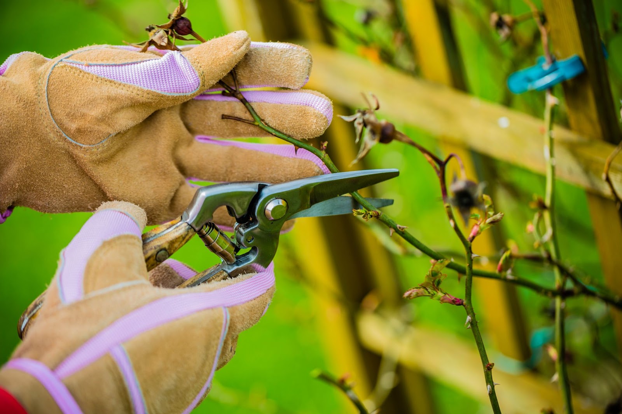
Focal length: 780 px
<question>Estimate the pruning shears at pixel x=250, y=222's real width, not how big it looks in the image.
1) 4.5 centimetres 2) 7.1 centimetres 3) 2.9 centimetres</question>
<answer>1</answer>
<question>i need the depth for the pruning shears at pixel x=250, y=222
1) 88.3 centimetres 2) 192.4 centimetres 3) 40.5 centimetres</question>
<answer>3</answer>
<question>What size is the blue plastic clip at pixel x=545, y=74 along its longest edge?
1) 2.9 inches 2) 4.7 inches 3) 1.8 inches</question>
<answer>3</answer>
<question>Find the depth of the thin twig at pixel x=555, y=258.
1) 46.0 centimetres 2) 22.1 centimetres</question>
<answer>1</answer>
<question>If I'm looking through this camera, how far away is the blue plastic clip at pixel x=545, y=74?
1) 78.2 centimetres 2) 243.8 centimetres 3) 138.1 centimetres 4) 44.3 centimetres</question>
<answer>4</answer>
